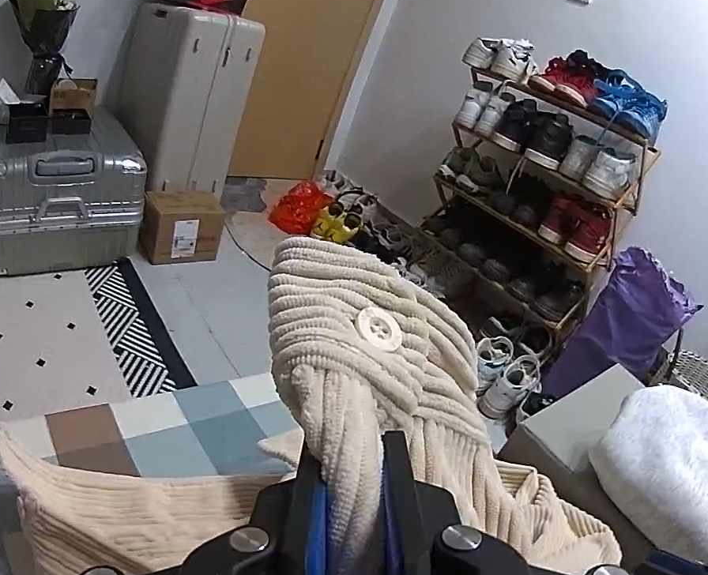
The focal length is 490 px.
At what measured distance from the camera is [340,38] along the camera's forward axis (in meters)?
1.815

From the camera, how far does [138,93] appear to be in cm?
126.7

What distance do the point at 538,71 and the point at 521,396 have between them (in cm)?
91.5

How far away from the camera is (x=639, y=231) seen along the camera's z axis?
1.209m

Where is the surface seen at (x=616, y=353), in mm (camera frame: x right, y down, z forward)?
(683, 162, 1125)

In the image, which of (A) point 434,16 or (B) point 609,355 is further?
(A) point 434,16

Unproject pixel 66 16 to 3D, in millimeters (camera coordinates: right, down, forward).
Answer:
(-784, -763, 1015)

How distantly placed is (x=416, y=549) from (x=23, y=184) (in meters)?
1.102

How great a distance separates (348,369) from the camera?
4.72 inches

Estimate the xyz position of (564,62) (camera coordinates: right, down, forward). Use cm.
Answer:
(58.9, -64.4, 117.7)

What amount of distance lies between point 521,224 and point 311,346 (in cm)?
127.5

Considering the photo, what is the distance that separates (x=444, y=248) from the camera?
4.889ft

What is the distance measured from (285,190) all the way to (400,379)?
1.918 m

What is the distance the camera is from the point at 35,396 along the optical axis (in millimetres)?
726

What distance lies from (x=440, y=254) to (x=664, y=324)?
0.757 meters

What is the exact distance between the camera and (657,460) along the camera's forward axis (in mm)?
348

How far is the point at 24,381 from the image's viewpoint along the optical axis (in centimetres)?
73.9

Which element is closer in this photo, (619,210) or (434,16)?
(619,210)

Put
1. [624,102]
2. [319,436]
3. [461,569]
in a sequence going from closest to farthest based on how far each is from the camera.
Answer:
[461,569]
[319,436]
[624,102]

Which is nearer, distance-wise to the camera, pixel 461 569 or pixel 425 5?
pixel 461 569

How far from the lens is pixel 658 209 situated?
3.801 ft

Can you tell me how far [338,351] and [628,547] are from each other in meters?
0.426

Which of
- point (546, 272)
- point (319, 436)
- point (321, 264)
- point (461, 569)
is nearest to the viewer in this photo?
point (461, 569)
